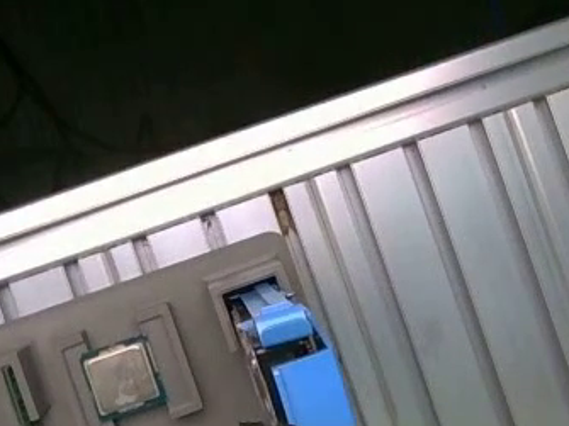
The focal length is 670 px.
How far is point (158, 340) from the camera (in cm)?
35.1
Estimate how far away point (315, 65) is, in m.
1.212
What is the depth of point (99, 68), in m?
1.199
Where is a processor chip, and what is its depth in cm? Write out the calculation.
Pixel: (123, 381)
Edge pixels: (111, 346), (133, 411)
Span in the image = √((133 - 111)² + (411 - 346)²) = 69 px
Physical span ≈ 3.5 cm
Distance = focal length · physical span / span in the image = 670 · 3.5 / 69 = 34.0 cm
